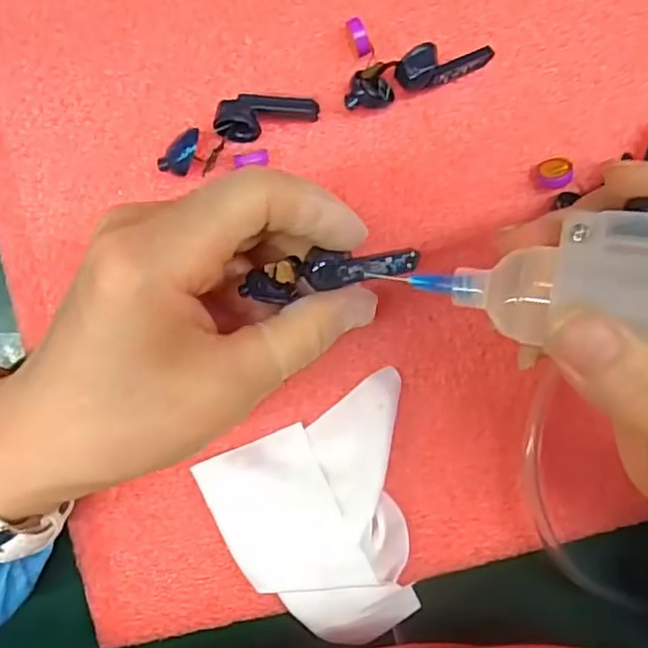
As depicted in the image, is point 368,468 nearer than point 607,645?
Yes

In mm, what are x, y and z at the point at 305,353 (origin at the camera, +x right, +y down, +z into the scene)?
(-6, 9, 186)

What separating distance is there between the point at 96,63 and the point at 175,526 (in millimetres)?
166

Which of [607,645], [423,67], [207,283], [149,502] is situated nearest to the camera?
[207,283]

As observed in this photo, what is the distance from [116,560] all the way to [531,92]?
227 millimetres

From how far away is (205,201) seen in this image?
16.1cm

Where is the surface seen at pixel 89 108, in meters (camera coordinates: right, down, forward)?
(-0.081, -0.074, 0.218)

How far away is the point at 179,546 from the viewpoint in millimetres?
232

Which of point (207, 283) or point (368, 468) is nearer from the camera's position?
point (207, 283)

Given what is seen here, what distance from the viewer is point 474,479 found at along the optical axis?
236 mm

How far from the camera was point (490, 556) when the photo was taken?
238mm

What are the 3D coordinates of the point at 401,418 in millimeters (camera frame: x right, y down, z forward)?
(29, 35, 233)

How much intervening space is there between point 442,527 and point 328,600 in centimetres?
5.0

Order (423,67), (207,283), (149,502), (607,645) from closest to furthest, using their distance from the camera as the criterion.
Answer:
1. (207,283)
2. (423,67)
3. (149,502)
4. (607,645)

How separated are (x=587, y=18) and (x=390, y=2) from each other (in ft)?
0.23

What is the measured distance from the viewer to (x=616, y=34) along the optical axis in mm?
224

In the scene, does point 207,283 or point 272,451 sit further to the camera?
point 272,451

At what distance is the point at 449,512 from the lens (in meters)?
0.24

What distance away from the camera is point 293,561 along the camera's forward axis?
0.722ft

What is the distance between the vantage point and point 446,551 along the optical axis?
23.7cm

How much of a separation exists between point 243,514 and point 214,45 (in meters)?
0.16

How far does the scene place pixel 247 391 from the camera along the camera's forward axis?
17.9 centimetres

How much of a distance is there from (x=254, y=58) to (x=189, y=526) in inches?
6.65
